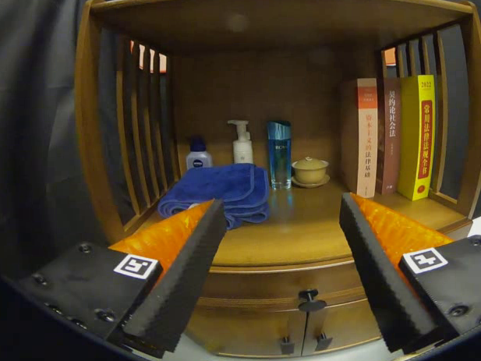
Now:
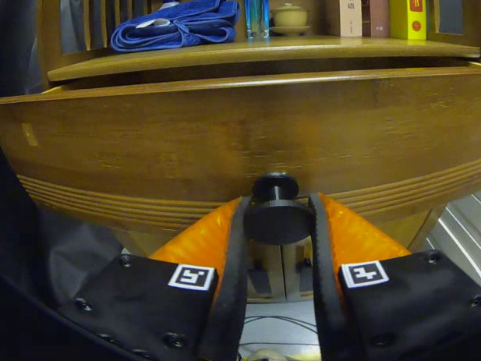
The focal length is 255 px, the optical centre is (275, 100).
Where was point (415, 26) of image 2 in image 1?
[420, 189]
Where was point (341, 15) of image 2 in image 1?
[359, 180]
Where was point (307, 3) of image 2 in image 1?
[325, 152]
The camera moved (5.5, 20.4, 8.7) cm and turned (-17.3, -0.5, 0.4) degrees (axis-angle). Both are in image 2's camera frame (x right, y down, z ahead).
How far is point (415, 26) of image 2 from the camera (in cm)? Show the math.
Same point in image 1: (420, 189)
Lens distortion: too large to triangulate
Depth ≈ 35.2 cm
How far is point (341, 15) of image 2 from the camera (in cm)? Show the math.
Same point in image 1: (359, 180)
Lens distortion: too large to triangulate
Depth ≈ 40.2 cm
